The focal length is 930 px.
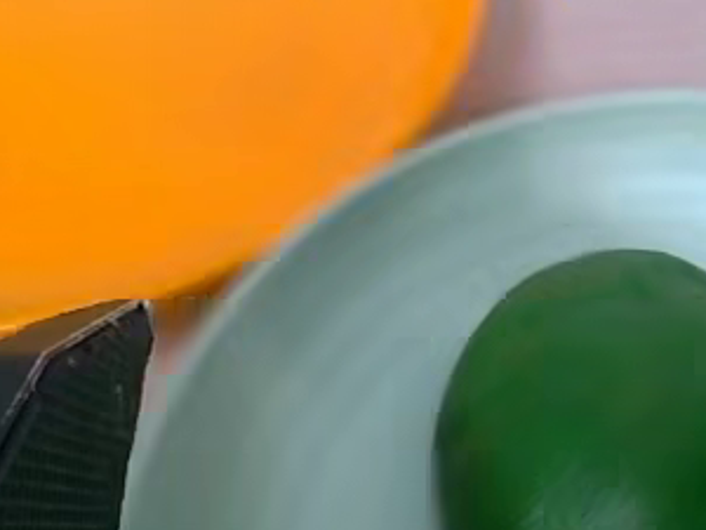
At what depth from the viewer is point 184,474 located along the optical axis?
0.499ft

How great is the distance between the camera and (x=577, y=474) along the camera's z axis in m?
0.118

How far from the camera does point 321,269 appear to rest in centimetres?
16.9

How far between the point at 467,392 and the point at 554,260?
4.8 centimetres

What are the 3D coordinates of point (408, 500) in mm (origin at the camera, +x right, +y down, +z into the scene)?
(9, 39, 153)

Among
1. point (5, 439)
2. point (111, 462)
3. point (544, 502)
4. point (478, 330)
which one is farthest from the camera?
point (478, 330)

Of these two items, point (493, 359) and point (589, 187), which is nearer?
point (493, 359)

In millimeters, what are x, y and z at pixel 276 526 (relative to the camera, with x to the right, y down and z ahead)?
(-13, 43, 154)

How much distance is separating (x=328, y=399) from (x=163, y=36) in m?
0.126

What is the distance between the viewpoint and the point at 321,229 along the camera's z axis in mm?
167

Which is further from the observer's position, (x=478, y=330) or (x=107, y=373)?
(x=478, y=330)

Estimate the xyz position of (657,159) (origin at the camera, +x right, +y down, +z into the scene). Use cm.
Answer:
(6.1, -2.1, 18.4)

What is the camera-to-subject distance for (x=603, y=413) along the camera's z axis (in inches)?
4.76

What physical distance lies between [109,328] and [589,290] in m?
0.080

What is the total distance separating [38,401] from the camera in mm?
72

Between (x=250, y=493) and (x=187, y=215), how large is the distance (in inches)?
2.80

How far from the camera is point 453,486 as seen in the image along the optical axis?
0.136m

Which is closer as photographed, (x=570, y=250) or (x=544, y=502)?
(x=544, y=502)

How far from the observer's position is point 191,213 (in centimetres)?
20.4

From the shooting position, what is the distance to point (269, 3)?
0.813ft

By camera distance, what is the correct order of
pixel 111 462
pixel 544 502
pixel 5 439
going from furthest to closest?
pixel 544 502 → pixel 111 462 → pixel 5 439

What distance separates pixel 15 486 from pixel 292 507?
3.62 inches

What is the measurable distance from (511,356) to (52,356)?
0.078 m
